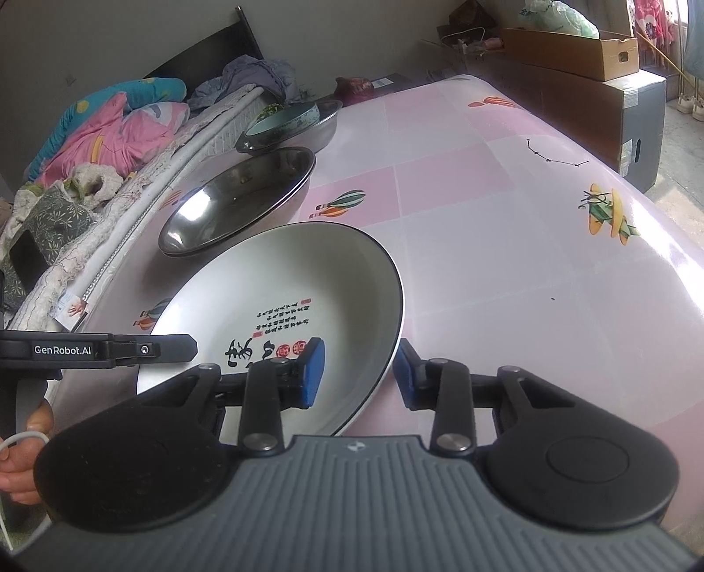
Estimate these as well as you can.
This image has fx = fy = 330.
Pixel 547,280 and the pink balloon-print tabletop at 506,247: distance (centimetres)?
About 4.0 centimetres
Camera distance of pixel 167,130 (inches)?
About 36.7 inches
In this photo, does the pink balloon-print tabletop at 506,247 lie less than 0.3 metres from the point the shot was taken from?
Yes
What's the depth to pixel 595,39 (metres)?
About 0.503 metres
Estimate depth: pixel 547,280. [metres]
About 0.174 metres
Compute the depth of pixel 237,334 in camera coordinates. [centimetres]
About 21.8 centimetres
